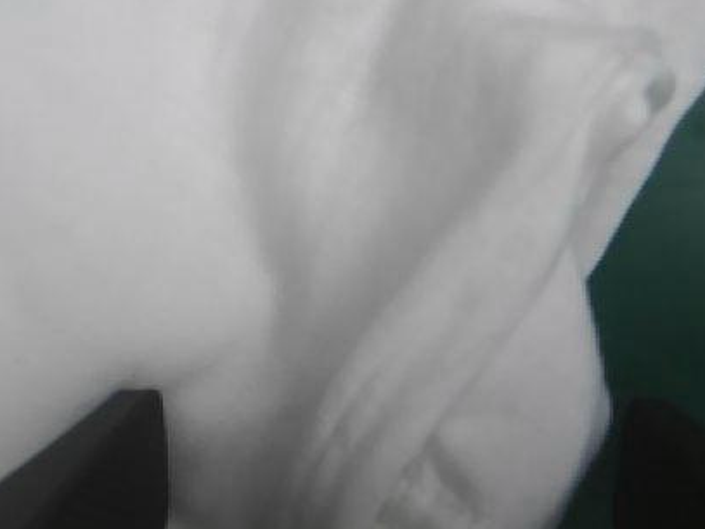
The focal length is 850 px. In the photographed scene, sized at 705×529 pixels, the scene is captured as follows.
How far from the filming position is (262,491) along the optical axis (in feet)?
0.42

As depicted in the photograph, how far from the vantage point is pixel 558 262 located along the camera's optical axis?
0.11 metres

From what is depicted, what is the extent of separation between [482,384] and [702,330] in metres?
0.04

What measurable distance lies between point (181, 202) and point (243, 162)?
0.036 feet

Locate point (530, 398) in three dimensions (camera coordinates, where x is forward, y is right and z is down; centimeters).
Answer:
(11.7, 2.4, 1.8)

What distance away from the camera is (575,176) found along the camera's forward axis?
4.33 inches

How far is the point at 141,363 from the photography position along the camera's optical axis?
12.9 cm

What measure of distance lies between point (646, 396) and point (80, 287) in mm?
86

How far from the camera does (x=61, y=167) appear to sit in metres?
0.13

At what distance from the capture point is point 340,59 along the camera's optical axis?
0.12 meters

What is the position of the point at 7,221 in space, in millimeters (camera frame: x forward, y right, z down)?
(129, -51, -6)

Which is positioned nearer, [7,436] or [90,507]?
[90,507]

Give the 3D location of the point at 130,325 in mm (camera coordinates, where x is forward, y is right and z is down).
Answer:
(128, -33, 9)

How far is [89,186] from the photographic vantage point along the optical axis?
12.7 cm

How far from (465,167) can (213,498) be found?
0.06 m

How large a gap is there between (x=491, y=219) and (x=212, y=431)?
0.171 ft

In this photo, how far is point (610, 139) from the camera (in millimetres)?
109

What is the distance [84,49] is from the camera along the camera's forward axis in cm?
12.4

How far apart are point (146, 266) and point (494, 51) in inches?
2.31
